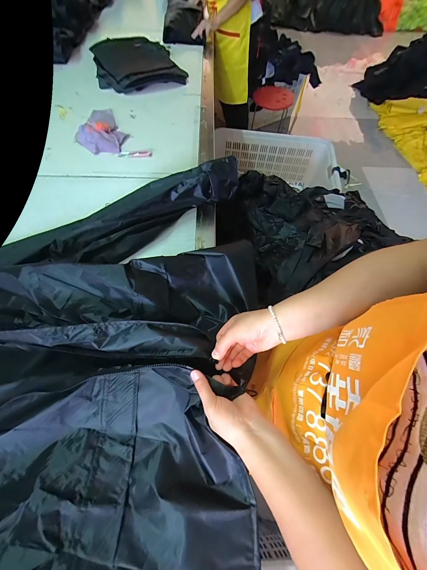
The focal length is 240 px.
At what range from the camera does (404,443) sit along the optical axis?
0.178m

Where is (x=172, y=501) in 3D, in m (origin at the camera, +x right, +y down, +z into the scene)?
(-0.060, 0.312, 0.339)

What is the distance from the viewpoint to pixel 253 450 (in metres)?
0.284

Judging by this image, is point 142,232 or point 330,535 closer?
point 330,535

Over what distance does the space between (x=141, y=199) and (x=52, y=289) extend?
277 mm

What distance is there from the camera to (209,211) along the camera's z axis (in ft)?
2.115

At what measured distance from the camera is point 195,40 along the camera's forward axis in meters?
1.176

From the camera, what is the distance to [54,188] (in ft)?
2.173

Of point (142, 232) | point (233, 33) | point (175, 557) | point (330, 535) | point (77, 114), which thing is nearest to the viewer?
point (330, 535)

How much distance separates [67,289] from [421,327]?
0.506m

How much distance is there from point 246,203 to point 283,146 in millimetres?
814

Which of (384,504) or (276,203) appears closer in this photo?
(384,504)

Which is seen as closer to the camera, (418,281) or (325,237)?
(418,281)

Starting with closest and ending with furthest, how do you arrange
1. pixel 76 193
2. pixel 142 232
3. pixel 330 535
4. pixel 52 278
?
1. pixel 330 535
2. pixel 52 278
3. pixel 142 232
4. pixel 76 193

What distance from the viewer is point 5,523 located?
313mm

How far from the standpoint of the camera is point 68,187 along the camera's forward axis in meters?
0.670

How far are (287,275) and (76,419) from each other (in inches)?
30.22

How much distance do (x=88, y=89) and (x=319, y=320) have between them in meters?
1.171

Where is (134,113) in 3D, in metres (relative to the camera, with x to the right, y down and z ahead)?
(-0.281, -0.611, 0.837)

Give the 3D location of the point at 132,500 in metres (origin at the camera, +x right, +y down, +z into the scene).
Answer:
(-0.119, 0.315, 0.344)

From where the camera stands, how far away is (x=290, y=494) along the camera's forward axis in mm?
251

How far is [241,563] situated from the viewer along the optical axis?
1.028 feet

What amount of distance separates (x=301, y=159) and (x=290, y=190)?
0.742 metres
